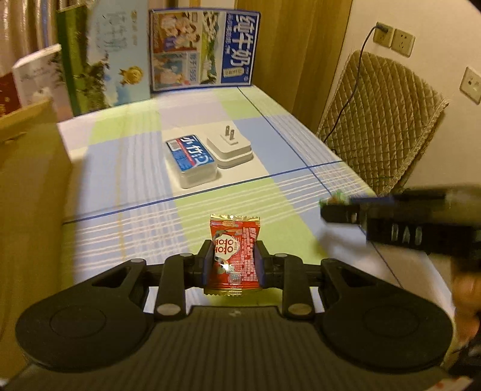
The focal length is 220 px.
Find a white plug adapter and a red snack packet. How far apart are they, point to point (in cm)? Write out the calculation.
White plug adapter: at (231, 149), depth ~ 33.0 cm
Red snack packet: at (234, 234), depth ~ 15.4 cm
Offset in the image plane ~ 9.1 cm
Depth offset = 33.0 - 15.4 = 17.6 cm
Distance = sqrt(offset in the image plane**2 + depth offset**2) = sqrt(9.1**2 + 17.6**2) = 19.8 cm
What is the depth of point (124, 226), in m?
0.251
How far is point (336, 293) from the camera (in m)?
0.067
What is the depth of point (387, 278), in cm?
22.4
